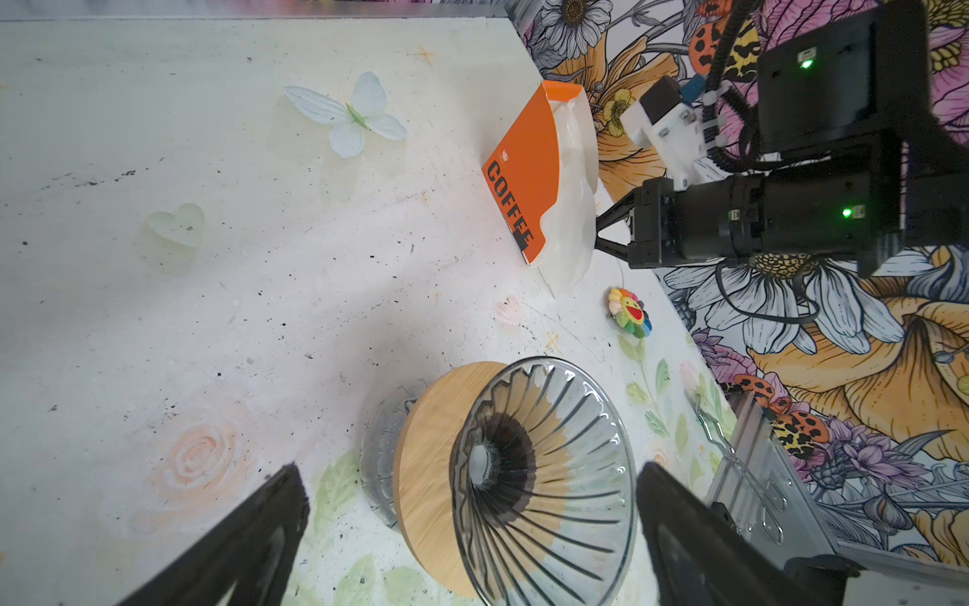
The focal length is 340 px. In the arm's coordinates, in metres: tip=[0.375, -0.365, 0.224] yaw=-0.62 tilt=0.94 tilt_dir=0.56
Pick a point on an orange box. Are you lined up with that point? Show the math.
Orange box: pixel (524, 173)
Going straight down, the gripper lands at: (345, 457)
Gap right in the image ~ 0.139 m
Gap up in the image ~ 0.256 m
Image right, in the arm's axes = (cos(yaw), sin(yaw)) = (cos(-0.62), sin(-0.62)) = (0.814, -0.581)
Image up, in the arm's axes = (-sin(yaw), cos(yaw)) = (0.581, 0.814)
Move = gap right * image right + gap up * image up = 0.139 * (0.814, -0.581) + 0.256 * (0.581, 0.814) = (0.262, 0.128) m
New position = tip + move = (0.375, -0.365) + (0.262, 0.128) = (0.637, -0.237) m
Length of the move = sqrt(0.262**2 + 0.128**2) = 0.292 m
Lined up (within 0.02 m)? 0.292 >= 0.02, so no
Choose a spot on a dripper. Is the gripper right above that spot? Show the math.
Dripper: pixel (540, 472)
Going straight down, the gripper lands at: (345, 457)
Gap right in the image ~ 0.099 m
Gap up in the image ~ -0.007 m
Image right, in the arm's axes = (cos(yaw), sin(yaw)) = (cos(-0.62), sin(-0.62)) = (0.814, -0.581)
Image up, in the arm's axes = (-sin(yaw), cos(yaw)) = (0.581, 0.814)
Move = gap right * image right + gap up * image up = 0.099 * (0.814, -0.581) + (-0.007) * (0.581, 0.814) = (0.077, -0.063) m
New position = tip + move = (0.375, -0.365) + (0.077, -0.063) = (0.452, -0.428) m
Length of the move = sqrt(0.077**2 + (-0.063)**2) = 0.099 m
Lined up (within 0.02 m)? 0.099 >= 0.02, so no
